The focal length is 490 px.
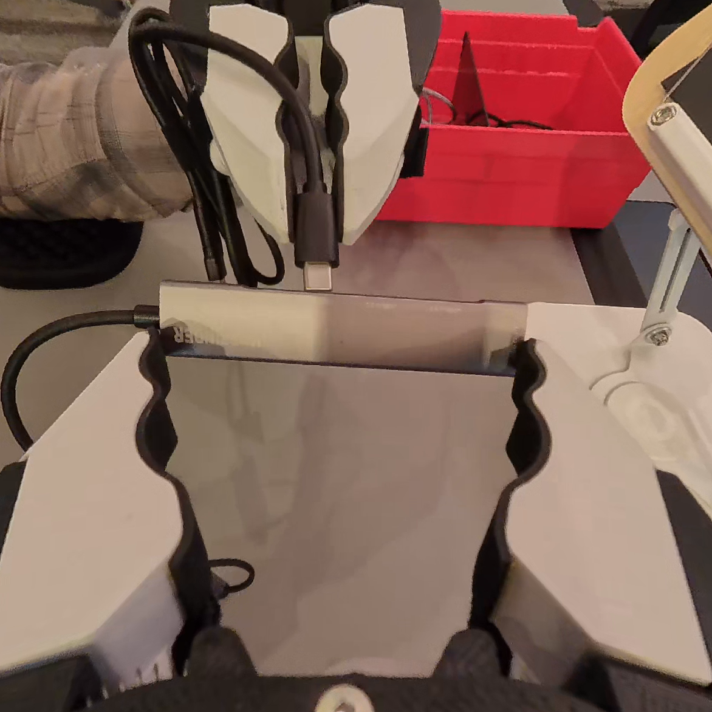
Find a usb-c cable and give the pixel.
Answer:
(316, 229)

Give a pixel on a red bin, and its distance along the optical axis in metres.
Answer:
(518, 178), 0.436 metres

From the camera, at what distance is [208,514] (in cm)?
30.4

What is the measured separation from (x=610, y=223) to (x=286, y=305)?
1.522 ft

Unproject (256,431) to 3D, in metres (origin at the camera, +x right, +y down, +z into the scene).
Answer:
(-0.073, 0.057, 0.341)

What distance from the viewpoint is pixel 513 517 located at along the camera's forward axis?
7.6 cm

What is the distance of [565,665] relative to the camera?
6.2cm

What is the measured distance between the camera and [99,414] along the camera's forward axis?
0.311ft

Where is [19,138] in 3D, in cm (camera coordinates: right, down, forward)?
(-24.5, -15.3, 35.6)

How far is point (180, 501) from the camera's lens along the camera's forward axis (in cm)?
7.6

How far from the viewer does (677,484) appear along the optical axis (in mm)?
84

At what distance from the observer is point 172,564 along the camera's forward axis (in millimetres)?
66

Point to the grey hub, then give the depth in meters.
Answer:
(341, 327), 0.141 meters

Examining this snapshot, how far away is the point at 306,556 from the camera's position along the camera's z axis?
11.55 inches
